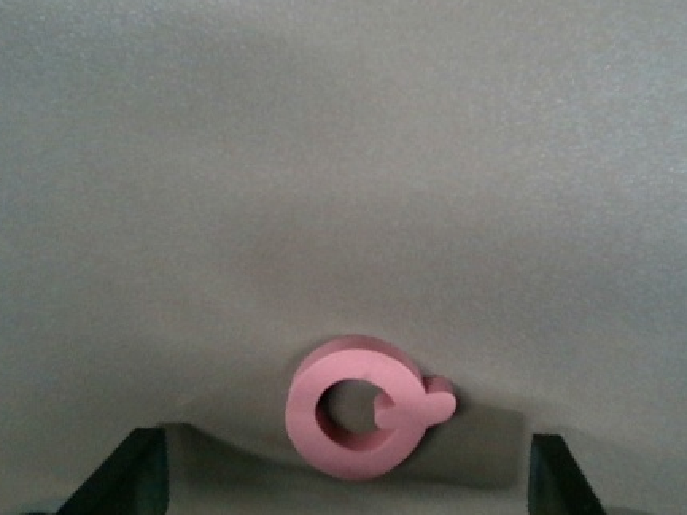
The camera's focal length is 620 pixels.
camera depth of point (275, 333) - 5.7in.
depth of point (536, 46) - 5.0in.
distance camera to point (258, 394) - 5.9in.
